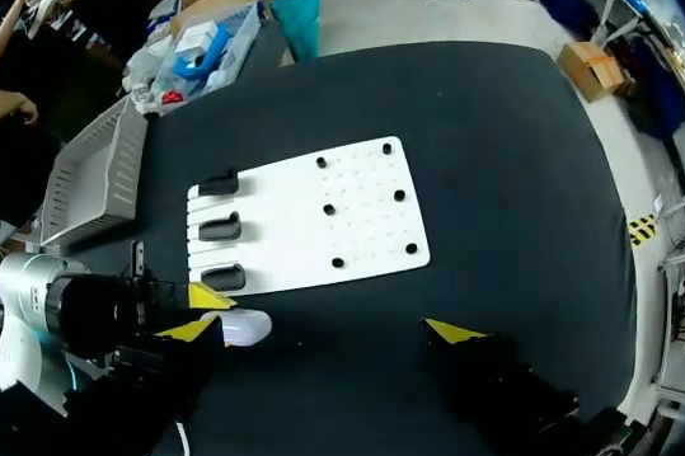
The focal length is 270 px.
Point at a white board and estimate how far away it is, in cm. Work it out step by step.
Position in the image: (287, 247)
Edges: (289, 159), (313, 284)
Apparent size = √((313 - 289)² + (284 - 159)²) = 127 px
True size ≈ 15.5 cm
Distance = focal length · true size / apparent size = 270 · 15.5 / 127 = 33.0 cm
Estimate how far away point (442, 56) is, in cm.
33.4
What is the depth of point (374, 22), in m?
1.347
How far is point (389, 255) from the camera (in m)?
0.281
